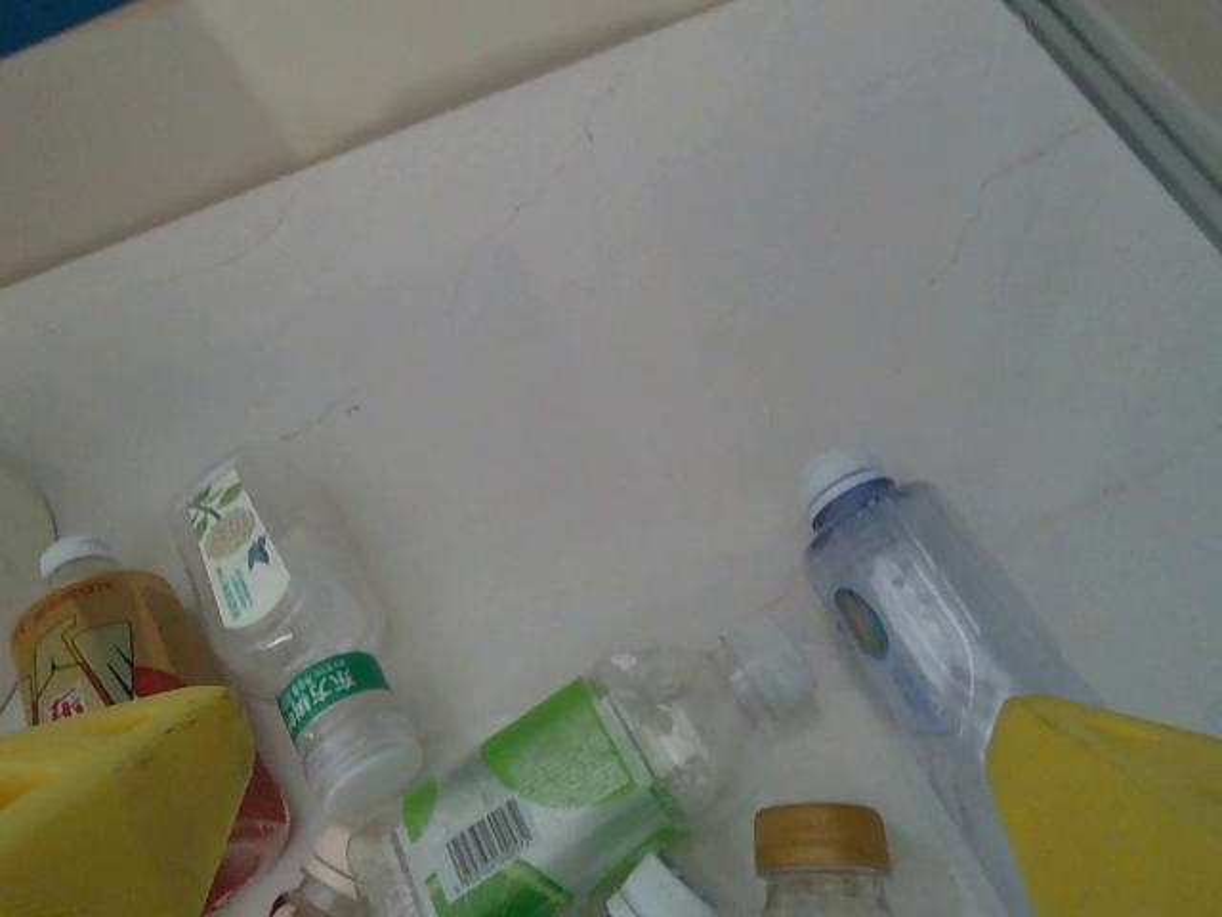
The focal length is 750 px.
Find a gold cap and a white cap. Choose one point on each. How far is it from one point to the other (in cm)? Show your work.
Gold cap: pixel (821, 835), depth: about 21.8 cm
White cap: pixel (837, 469), depth: about 26.8 cm
Offset in the image plane: about 10.9 cm
Depth offset = 26.8 - 21.8 = 5.0 cm
Total distance = sqrt(offset in the image plane^2 + depth offset^2) = sqrt(10.9^2 + 5.0^2) = 12.0 cm
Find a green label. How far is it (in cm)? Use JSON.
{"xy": [340, 677], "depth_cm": 28.1}
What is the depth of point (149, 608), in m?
0.321
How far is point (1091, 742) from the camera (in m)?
0.076
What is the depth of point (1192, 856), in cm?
6.3
